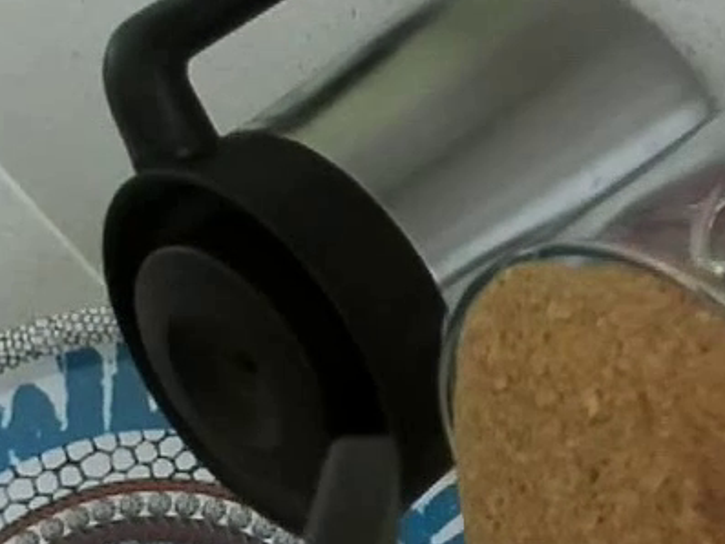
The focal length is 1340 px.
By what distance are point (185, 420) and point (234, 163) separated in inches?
3.93

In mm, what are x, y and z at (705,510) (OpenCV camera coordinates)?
(55, 38, 209)

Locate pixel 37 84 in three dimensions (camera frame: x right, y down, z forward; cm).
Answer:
(-18.7, -10.8, 81.7)

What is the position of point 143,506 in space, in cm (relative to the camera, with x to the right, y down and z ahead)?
(-10.8, 11.8, 67.8)

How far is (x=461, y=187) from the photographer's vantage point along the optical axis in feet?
1.365

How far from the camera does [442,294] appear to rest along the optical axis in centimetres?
39.2

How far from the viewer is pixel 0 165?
35.32 inches

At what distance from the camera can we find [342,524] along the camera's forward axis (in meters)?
0.136

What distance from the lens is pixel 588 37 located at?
1.523 ft

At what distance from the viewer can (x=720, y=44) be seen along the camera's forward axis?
455 mm

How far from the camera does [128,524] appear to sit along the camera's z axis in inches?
26.65

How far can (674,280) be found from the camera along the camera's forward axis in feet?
0.793

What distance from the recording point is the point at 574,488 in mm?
237
